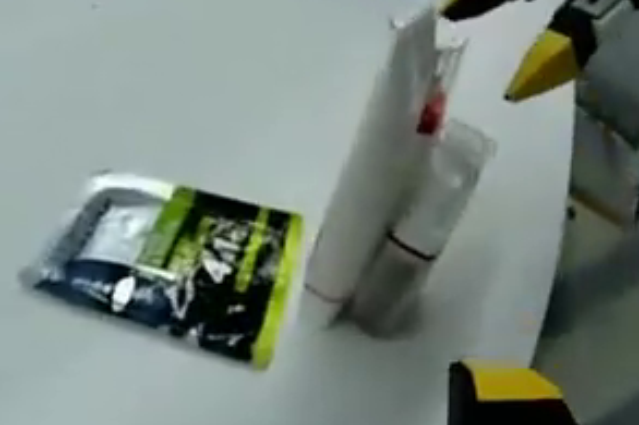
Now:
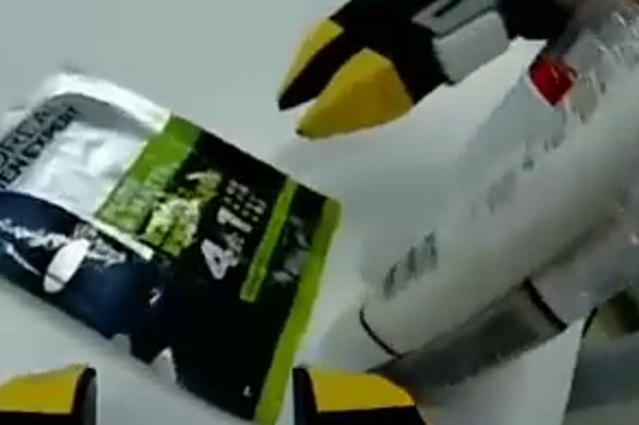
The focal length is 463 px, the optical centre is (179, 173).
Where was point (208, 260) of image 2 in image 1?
[210, 272]
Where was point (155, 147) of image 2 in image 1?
[167, 210]
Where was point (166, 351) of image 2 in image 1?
[192, 330]
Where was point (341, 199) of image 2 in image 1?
[301, 212]
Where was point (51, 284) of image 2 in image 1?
[116, 306]
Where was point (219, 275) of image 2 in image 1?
[219, 280]
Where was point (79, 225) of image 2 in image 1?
[127, 270]
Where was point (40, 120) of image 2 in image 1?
[90, 211]
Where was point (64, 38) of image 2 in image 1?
[92, 149]
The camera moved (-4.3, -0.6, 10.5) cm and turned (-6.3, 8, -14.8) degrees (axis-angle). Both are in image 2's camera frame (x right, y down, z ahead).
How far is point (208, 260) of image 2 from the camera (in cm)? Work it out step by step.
In image 1: (210, 272)
Lens distortion: small
Corrected for the turn = (210, 272) rotated by (6.3, -8, 14.8) degrees = (126, 217)
Shift in x = 126 - 208 = -82 px
Pixels from centre = 126 - 179 = -53 px
Depth = (focal length * move right - pixels from centre * move ahead) / shift = (463 * (-4.3) - (-53) * 10.5) / (-82) = (-1990.9 - (-556.5)) / (-82) = -1434.4 / (-82) = 17.5 cm
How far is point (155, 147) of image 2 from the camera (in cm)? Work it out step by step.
In image 1: (167, 210)
Lens distortion: small
Corrected for the turn = (167, 210) rotated by (6.3, -8, 14.8) degrees = (100, 147)
Shift in x = 100 - 155 = -55 px
Pixels from centre = 100 - 179 = -79 px
Depth = (focal length * move right - pixels from centre * move ahead) / shift = (463 * (-4.3) - (-79) * 10.5) / (-55) = (-1990.9 - (-829.5)) / (-55) = -1161.4 / (-55) = 21.1 cm
